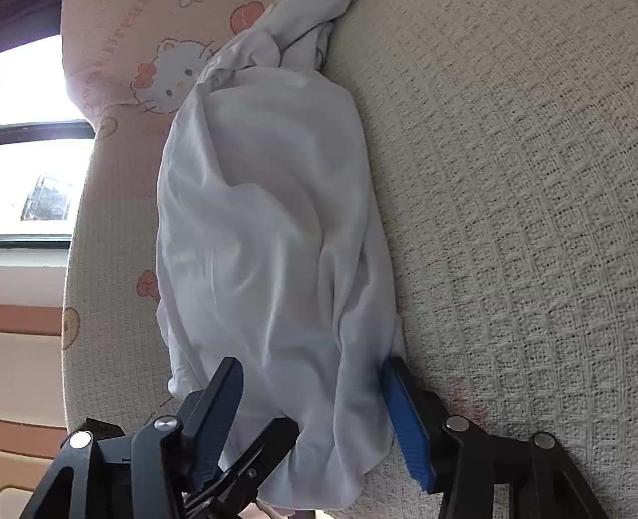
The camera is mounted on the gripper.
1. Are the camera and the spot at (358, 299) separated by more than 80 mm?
yes
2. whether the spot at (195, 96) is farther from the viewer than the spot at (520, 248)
yes
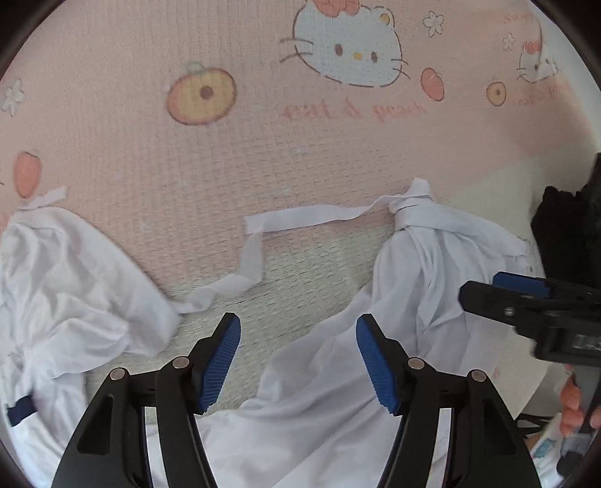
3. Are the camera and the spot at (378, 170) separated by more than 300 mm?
no
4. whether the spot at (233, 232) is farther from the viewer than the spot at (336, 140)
no
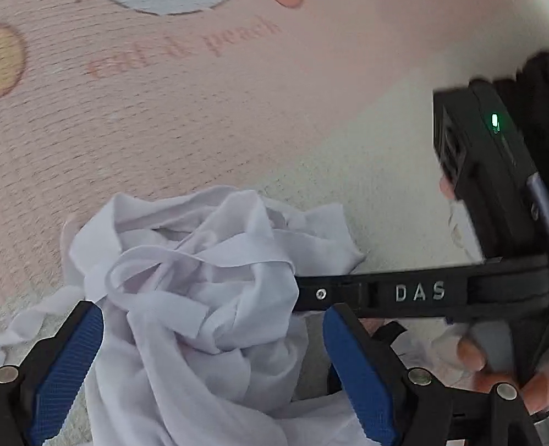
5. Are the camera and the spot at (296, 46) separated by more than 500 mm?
no
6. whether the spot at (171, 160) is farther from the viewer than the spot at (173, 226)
yes
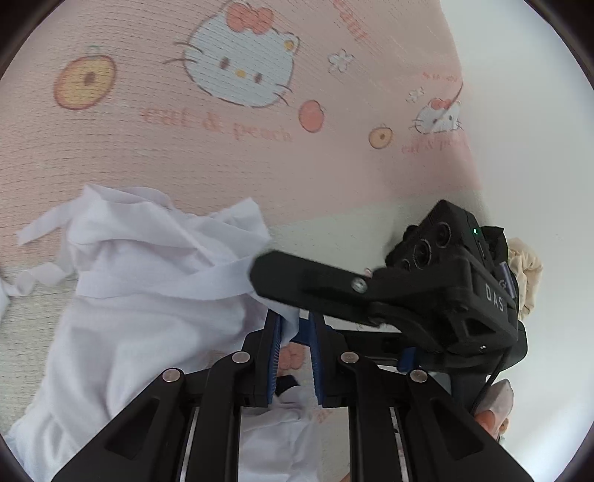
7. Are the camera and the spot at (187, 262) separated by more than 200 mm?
no
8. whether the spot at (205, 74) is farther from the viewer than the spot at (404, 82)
no
